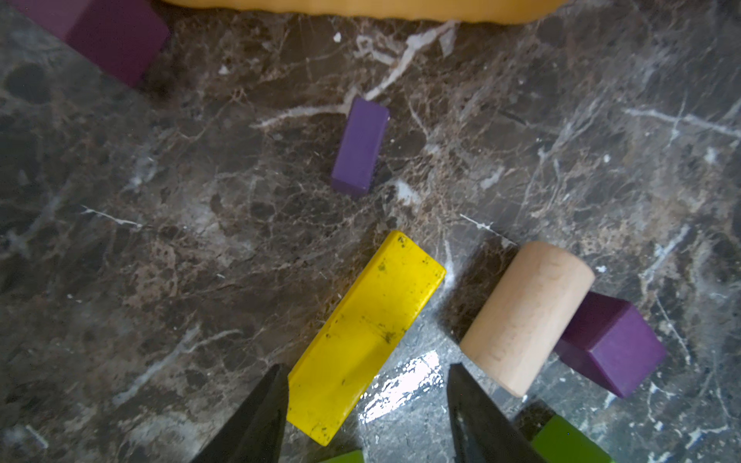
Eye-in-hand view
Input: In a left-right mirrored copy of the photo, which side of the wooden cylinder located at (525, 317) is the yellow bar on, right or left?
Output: right
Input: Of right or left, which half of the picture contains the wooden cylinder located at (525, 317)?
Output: right
